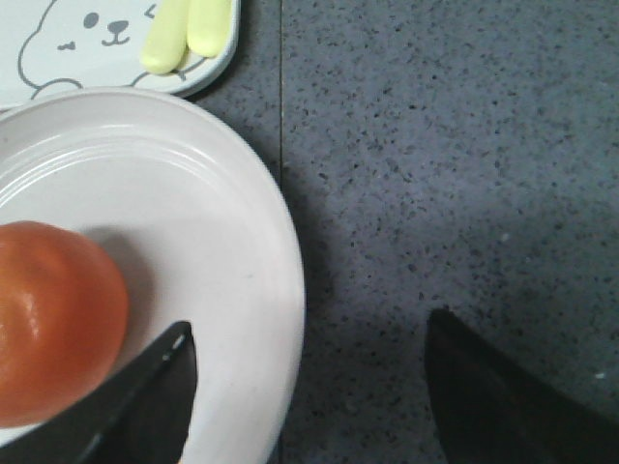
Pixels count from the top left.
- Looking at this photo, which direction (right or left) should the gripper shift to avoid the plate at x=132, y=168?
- Right
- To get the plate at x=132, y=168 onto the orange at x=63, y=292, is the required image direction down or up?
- Down
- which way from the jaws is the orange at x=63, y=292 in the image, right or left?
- Left
